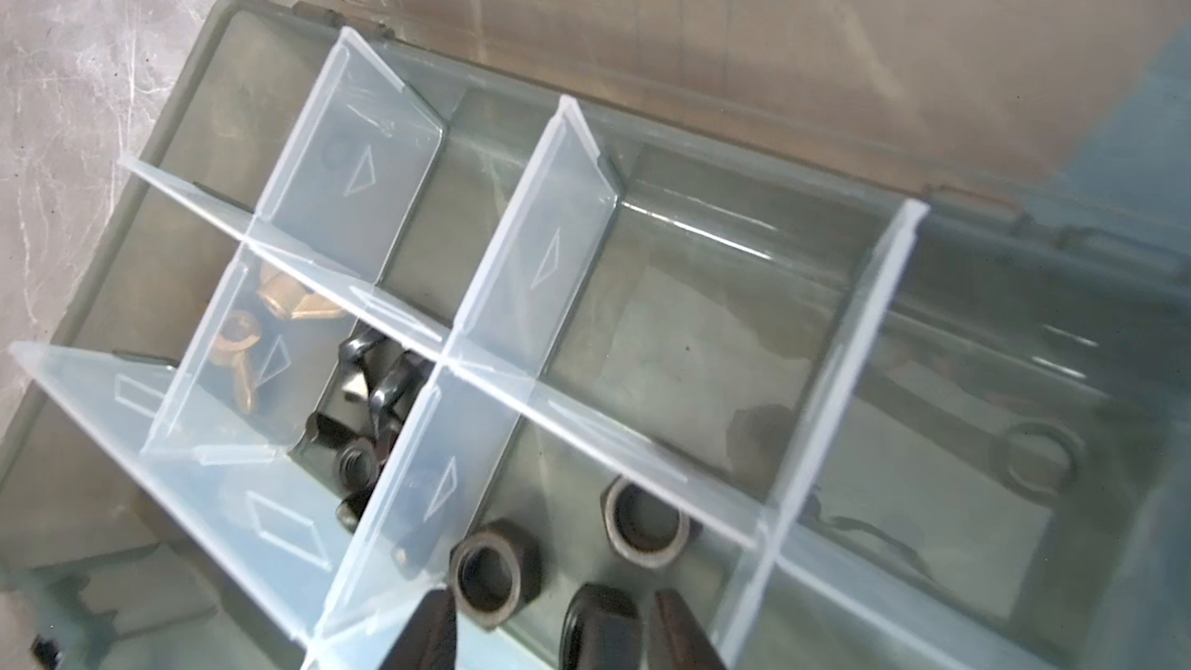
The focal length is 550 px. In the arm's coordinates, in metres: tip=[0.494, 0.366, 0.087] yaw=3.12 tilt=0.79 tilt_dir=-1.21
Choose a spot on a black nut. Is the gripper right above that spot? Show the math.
Black nut: at (597, 653)
Where the gripper would land: (625, 555)
Gap right in the image ≈ -0.004 m
Gap up in the image ≈ -0.018 m
Image right, in the arm's axes = (cos(yaw), sin(yaw)) = (cos(3.12), sin(3.12)) = (-1.000, 0.022)
Image up, in the arm's axes = (-sin(yaw), cos(yaw)) = (-0.022, -1.000)
Move = gap right × image right + gap up × image up = -0.004 × (-1.000, 0.022) + (-0.018) × (-0.022, -1.000) = (0.004, 0.018) m
Goal = tip + move = (0.494, 0.366) + (0.004, 0.018) = (0.498, 0.384) m
Length of the move = √(0.004² + 0.018²) = 0.018 m
Lined up (within 0.02 m)? 0.018 < 0.02, so yes
